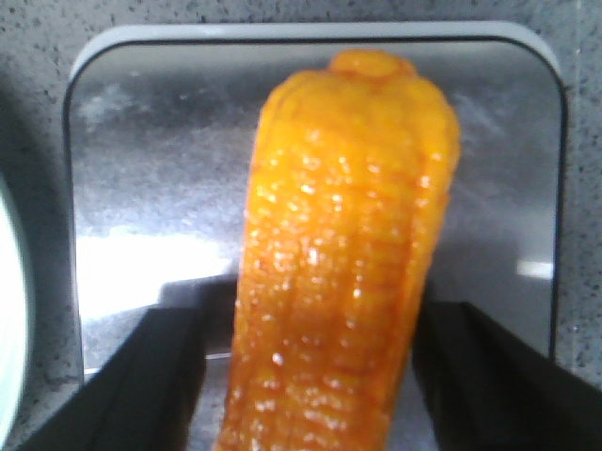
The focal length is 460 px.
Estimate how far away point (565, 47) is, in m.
0.163
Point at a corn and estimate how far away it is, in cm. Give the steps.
Pixel: (358, 147)
Edges: (245, 243), (427, 268)
Size in the image = √((427 − 245)² + (268 − 243)²) = 184 px
True size ≈ 3.9 cm
Distance = focal length × true size / size in the image = 460 × 3.9 / 184 = 9.8 cm
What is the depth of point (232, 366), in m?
0.106
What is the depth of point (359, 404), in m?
0.098
